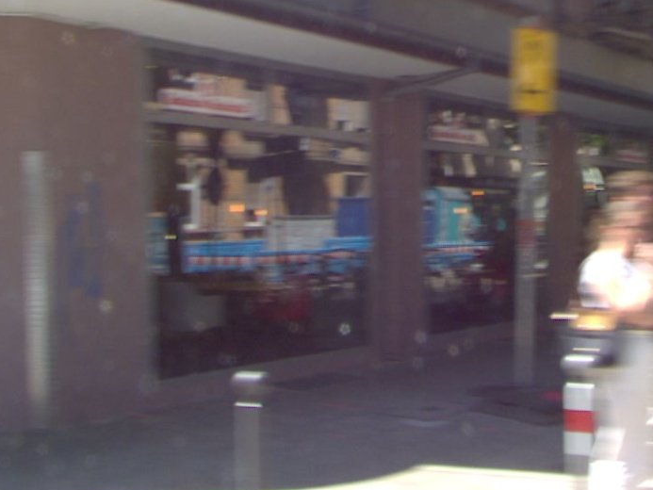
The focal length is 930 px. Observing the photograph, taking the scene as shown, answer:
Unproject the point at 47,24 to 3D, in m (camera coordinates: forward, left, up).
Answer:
(7.34, 2.14, 1.65)

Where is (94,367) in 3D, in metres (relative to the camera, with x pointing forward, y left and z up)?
(7.80, 1.90, -0.97)

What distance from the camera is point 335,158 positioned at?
33.1ft

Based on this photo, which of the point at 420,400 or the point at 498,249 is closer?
the point at 420,400

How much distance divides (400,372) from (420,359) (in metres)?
0.80

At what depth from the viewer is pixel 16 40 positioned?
287 inches

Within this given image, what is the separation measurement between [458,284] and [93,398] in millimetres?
5947

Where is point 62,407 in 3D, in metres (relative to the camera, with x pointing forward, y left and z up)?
(7.57, 2.10, -1.25)

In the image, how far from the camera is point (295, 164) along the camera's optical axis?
10.3 m

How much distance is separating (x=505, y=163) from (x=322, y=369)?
15.7 feet

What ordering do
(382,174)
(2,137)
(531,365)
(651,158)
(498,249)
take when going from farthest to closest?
(651,158), (498,249), (382,174), (2,137), (531,365)

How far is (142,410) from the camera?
764cm

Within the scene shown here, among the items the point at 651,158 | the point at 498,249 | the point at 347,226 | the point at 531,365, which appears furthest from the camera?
the point at 651,158

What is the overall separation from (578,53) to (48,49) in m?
9.62

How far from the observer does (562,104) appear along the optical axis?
12.0 meters

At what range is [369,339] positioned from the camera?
34.7ft

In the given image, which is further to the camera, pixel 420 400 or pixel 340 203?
pixel 340 203

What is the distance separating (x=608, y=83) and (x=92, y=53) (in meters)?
10.6

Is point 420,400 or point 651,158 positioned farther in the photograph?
point 651,158

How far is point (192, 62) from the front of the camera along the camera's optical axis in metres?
8.62

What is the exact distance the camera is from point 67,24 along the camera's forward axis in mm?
7372

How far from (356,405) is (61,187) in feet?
9.63

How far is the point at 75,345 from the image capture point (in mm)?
7663
